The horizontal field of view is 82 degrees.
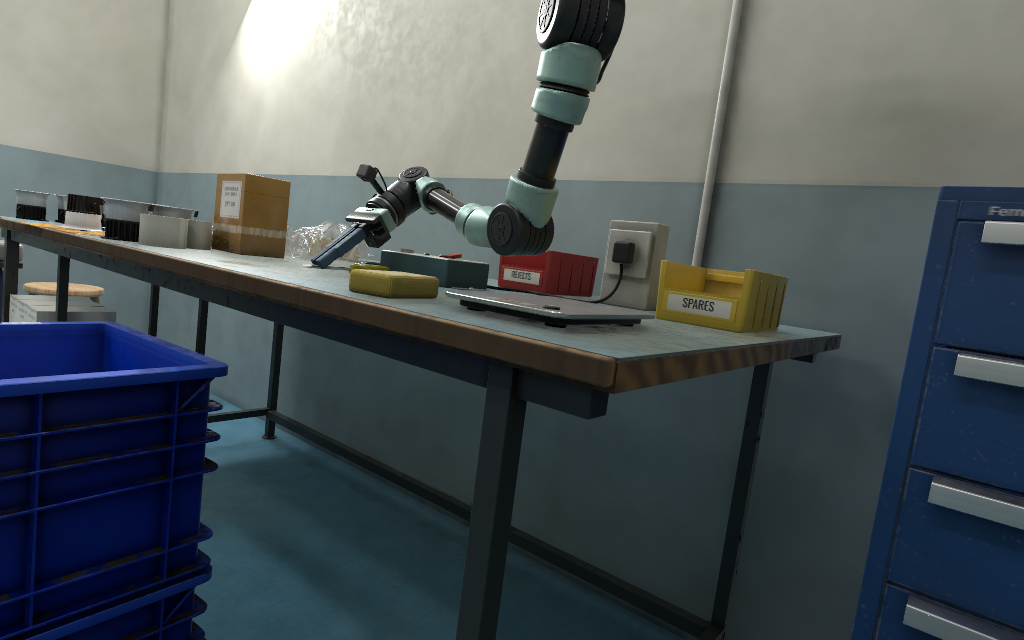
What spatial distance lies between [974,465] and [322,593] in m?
1.285

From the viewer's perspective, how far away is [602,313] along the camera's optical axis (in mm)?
625

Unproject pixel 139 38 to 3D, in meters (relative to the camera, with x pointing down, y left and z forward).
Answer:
(-1.465, 1.938, 3.076)

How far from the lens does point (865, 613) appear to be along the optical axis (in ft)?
2.413

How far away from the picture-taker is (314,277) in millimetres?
864

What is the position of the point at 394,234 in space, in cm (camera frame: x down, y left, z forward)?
(-29.1, 40.1, 201.6)

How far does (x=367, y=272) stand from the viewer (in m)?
0.685

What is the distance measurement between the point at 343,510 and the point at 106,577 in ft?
3.498

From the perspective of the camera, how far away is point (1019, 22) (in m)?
1.009

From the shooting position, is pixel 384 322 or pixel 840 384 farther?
pixel 840 384

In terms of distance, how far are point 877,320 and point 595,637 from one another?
907mm

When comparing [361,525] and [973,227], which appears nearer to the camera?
[973,227]

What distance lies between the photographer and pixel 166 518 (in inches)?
31.90

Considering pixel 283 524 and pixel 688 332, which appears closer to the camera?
pixel 688 332

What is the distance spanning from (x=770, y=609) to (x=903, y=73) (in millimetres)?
1105

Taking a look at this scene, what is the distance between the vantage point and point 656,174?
4.667ft

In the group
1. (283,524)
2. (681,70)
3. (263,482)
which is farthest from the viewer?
(263,482)

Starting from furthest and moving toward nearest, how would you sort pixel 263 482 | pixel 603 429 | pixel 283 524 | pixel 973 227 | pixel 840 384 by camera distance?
pixel 263 482 > pixel 283 524 > pixel 603 429 > pixel 840 384 > pixel 973 227

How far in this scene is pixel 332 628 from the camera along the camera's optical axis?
49.49 inches

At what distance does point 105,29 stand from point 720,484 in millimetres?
3500

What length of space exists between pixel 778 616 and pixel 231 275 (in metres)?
1.248

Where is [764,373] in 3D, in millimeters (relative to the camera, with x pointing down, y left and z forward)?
(106, -499, 1169)

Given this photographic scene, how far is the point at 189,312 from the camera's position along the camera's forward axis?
9.853 feet
